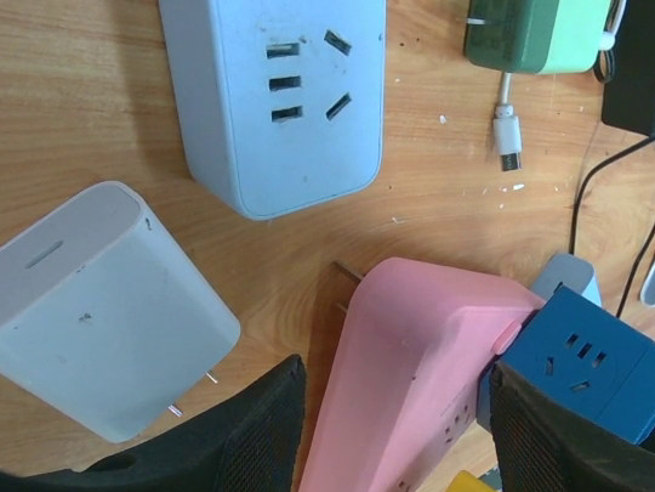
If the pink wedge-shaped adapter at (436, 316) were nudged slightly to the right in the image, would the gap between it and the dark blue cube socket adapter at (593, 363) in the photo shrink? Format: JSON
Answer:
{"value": "yes"}
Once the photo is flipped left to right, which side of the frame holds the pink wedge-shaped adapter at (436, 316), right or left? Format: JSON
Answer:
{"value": "left"}
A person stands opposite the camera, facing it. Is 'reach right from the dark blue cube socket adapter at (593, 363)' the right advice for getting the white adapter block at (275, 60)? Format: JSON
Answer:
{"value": "yes"}
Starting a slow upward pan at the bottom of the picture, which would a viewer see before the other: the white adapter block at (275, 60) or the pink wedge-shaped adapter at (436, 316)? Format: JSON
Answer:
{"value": "the pink wedge-shaped adapter"}
